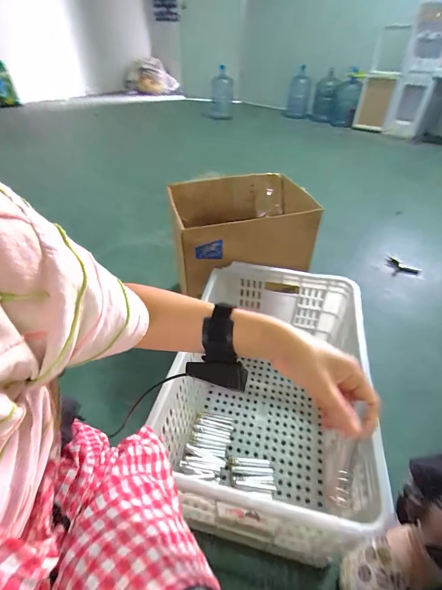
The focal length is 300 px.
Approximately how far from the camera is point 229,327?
339mm

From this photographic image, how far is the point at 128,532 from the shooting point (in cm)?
27.3

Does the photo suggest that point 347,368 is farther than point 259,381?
No

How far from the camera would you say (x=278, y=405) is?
0.769 metres

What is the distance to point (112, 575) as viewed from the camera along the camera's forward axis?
237 millimetres

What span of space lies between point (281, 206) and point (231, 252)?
22.4cm

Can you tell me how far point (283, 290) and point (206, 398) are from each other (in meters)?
0.353

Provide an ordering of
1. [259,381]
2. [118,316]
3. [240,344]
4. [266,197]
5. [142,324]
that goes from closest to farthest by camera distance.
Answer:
[118,316] < [142,324] < [240,344] < [259,381] < [266,197]

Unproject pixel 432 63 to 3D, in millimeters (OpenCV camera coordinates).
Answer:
(1439, -1573, 2006)

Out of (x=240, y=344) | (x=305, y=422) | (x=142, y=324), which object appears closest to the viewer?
(x=142, y=324)

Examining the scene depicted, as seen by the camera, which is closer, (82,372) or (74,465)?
(74,465)

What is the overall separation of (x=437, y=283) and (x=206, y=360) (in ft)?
3.562

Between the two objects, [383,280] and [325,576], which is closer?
[325,576]

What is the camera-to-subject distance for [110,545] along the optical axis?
10.26 inches

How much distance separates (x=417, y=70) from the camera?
2064 millimetres

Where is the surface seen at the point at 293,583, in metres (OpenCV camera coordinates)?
(0.130, 0.518, 0.531)

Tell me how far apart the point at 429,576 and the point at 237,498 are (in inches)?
14.48

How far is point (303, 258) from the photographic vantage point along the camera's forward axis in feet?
3.331

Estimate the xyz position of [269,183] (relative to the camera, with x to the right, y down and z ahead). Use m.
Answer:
(0.154, -0.350, 0.930)

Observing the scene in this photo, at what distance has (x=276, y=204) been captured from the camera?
970mm

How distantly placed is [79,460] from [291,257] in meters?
0.865

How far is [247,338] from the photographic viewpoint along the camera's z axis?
13.36 inches

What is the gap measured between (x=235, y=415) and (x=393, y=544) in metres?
0.374
